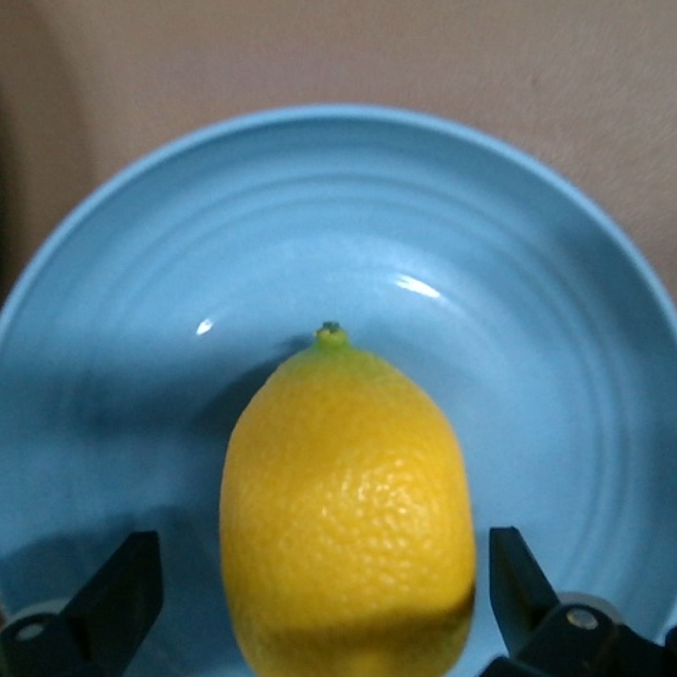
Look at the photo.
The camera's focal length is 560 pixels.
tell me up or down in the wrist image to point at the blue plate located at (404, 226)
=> Up
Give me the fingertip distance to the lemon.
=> 6.5 centimeters
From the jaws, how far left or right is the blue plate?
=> Right: 2.2 centimeters
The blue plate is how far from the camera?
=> 14.9 centimeters
